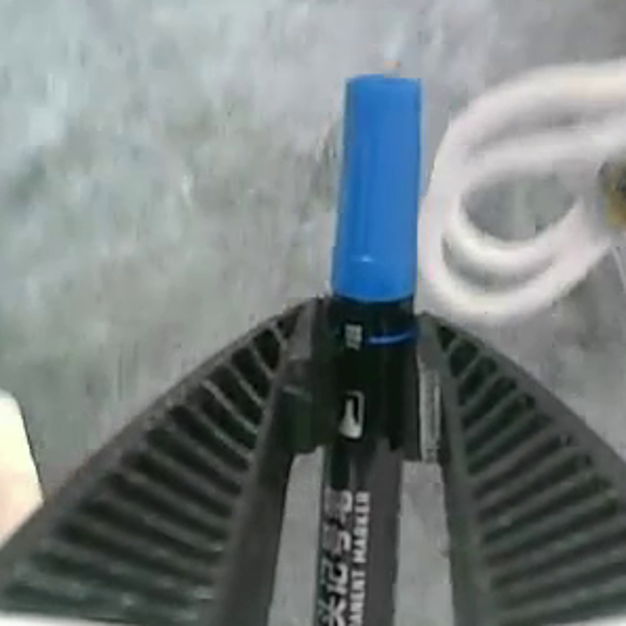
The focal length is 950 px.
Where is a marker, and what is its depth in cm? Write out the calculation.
Pixel: (376, 180)
Edges: (335, 379), (413, 382)
Span in pixels = √((413 − 335)² + (382 − 379)²) = 78 px
Real span ≈ 1.0 cm
Depth = focal length × real span / span in pixels = 950 × 1.0 / 78 = 12.2 cm
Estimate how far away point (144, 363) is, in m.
0.23
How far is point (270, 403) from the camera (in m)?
0.11
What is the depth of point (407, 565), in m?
0.22
